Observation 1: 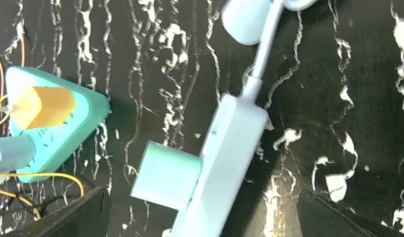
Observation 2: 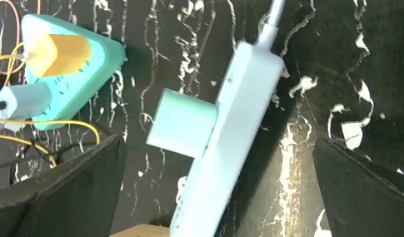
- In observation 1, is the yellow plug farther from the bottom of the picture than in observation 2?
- no
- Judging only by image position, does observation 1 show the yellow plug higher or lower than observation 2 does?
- lower
